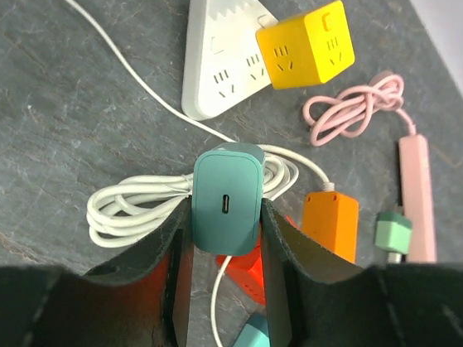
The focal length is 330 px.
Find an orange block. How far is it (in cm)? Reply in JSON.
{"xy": [330, 223], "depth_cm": 32.3}
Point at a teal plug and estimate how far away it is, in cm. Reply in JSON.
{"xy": [229, 171], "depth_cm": 12.7}
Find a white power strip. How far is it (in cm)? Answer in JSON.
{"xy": [225, 70], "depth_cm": 28.9}
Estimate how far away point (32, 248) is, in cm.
22.7
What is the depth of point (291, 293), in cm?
7.2
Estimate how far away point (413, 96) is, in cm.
51.3
